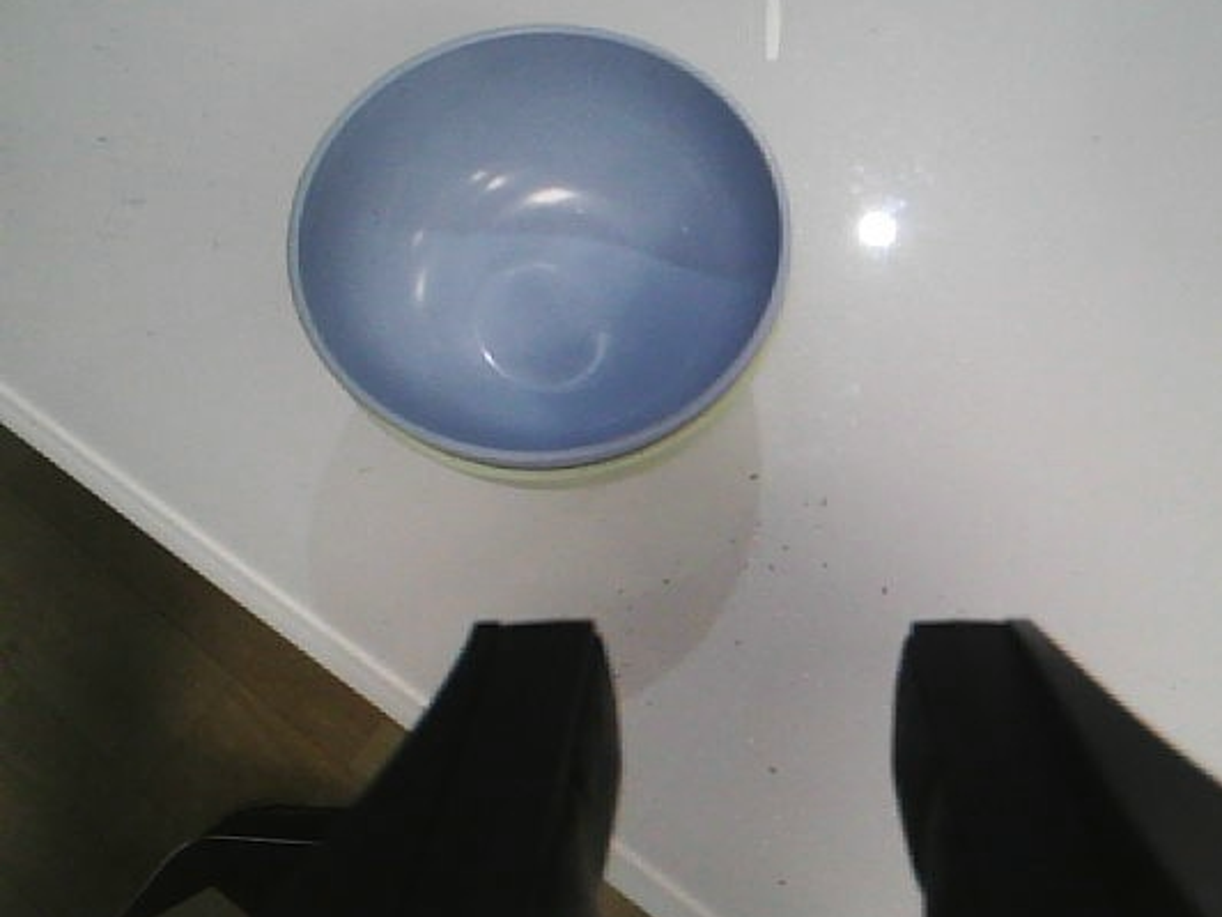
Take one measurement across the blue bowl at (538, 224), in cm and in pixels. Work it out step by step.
Actual size ≈ 13.3 cm
Edges: (290, 248), (784, 248)
Size in the image = 784 - 290 = 494 px
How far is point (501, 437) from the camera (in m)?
0.329
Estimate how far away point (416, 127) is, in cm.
33.3
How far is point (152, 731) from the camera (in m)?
1.032
